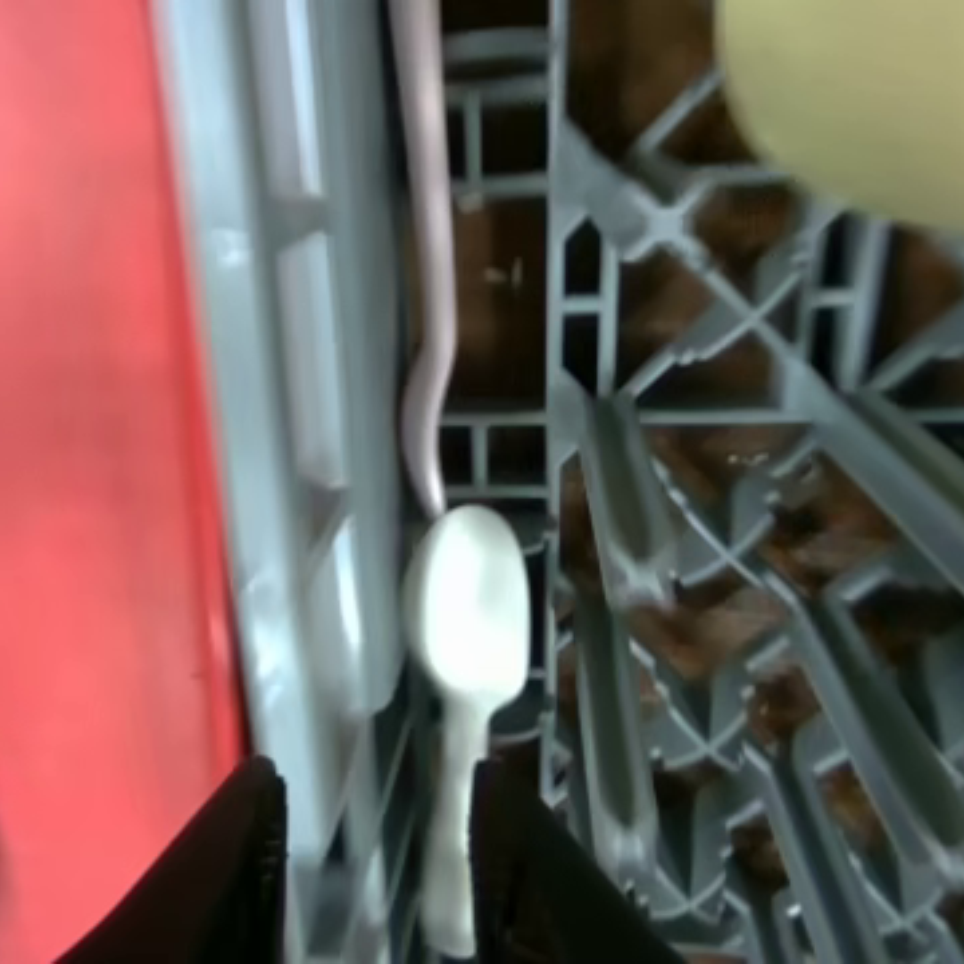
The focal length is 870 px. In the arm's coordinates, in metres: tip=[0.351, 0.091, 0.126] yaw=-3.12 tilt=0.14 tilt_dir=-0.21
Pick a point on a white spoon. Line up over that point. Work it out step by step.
White spoon: pixel (469, 590)
Spot straight below the gripper: (443, 457)
Error right in the image: about 0.007 m
Error up in the image: about -0.024 m
Image right, in the arm's axes = (cos(yaw), sin(yaw)) = (cos(-3.12), sin(-3.12)) = (-1.000, -0.022)
Image up, in the arm's axes = (-sin(yaw), cos(yaw)) = (0.022, -1.000)
Move = error right * image right + error up * image up = 0.007 * (-1.000, -0.022) + (-0.024) * (0.022, -1.000) = (-0.008, 0.024) m
New position = tip + move = (0.351, 0.091) + (-0.008, 0.024) = (0.343, 0.115) m
Length of the move = sqrt((-0.008)^2 + 0.024^2) = 0.025 m
Already lined up (within 0.02 m)? 0.025 >= 0.02, so no
